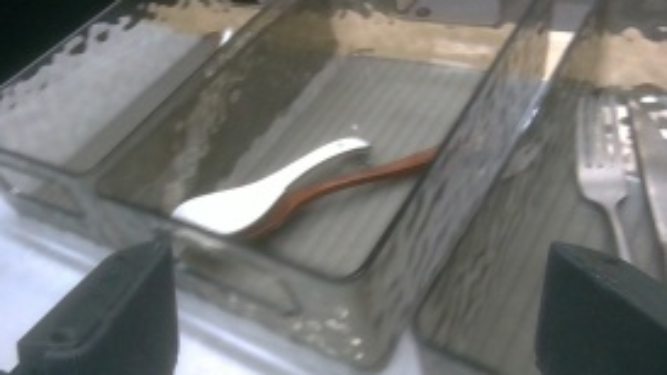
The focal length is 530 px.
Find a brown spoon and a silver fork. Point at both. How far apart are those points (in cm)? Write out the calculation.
Brown spoon: at (400, 169), depth ≈ 32.2 cm
Silver fork: at (597, 142), depth ≈ 30.6 cm
Gap across the image ≈ 11.3 cm
Depth gap = 32.2 - 30.6 = 1.6 cm
Distance = √(gap across the image² + depth gap²) = √(11.3² + 1.6²) = 11.4 cm
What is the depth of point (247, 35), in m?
0.348
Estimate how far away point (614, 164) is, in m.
0.293
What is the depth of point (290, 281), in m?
0.212
